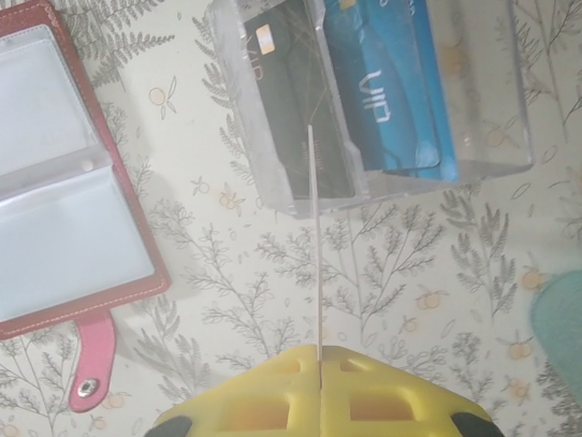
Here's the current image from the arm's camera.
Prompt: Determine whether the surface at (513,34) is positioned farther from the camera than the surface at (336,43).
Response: Yes.

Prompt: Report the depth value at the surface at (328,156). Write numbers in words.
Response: Eighteen centimetres.

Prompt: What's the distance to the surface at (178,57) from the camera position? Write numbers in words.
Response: Twenty-one centimetres.

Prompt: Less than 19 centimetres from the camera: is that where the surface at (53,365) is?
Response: No.

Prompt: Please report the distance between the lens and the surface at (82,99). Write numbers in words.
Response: Twenty-one centimetres.

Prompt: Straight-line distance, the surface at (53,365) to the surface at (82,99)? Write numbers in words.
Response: Sixteen centimetres.

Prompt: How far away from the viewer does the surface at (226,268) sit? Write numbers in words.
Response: Twenty-four centimetres.

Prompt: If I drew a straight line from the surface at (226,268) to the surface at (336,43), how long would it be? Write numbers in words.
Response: Thirteen centimetres.

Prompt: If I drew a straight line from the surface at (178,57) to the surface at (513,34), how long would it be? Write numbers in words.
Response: Seventeen centimetres.

